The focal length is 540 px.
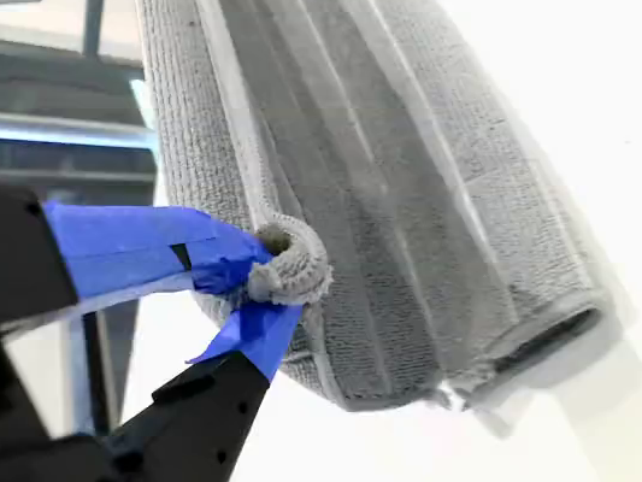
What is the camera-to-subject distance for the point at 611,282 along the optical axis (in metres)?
0.151

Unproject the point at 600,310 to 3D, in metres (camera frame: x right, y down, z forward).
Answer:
(0.080, 0.020, 0.154)

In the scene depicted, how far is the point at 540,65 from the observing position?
0.168m

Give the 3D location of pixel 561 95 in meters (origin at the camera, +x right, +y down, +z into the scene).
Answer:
(0.073, -0.044, 0.162)

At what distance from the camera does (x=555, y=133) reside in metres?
0.165

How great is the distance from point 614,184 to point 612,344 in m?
0.045

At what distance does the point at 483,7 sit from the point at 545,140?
55mm

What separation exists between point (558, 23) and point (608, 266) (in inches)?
2.94

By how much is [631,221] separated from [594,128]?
0.094 ft

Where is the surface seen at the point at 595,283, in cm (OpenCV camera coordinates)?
(7.8, 1.2, 15.3)

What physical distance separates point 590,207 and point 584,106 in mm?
30

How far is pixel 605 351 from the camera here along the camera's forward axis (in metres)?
0.156

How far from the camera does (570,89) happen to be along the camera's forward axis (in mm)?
160

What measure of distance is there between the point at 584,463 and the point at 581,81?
0.373 ft

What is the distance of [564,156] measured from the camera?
163 mm

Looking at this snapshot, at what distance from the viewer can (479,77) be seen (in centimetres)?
18.5

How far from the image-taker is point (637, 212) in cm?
14.4

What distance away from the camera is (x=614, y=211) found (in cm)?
15.0
